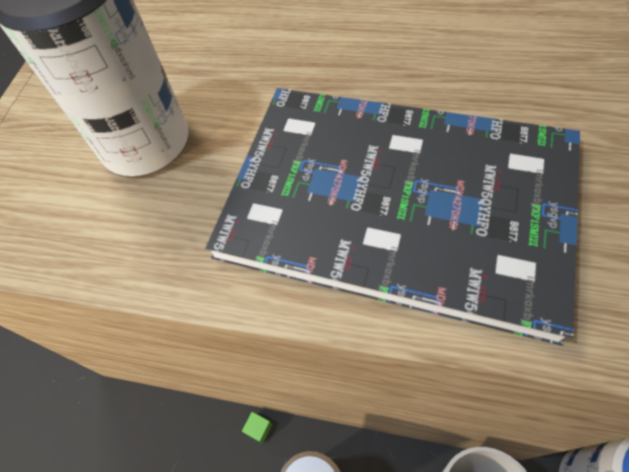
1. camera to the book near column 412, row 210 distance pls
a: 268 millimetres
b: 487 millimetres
a: 268 millimetres
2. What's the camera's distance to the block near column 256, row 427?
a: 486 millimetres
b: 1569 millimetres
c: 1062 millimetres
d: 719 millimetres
a: 486 millimetres
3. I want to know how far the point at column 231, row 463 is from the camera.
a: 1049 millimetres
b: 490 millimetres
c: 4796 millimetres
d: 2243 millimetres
b: 490 millimetres
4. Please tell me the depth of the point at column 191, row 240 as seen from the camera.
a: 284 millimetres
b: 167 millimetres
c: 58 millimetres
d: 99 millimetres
a: 284 millimetres
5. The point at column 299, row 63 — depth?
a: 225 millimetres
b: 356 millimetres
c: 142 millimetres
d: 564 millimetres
b: 356 millimetres
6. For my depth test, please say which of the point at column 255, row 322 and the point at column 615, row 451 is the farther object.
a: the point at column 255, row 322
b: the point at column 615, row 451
b: the point at column 615, row 451
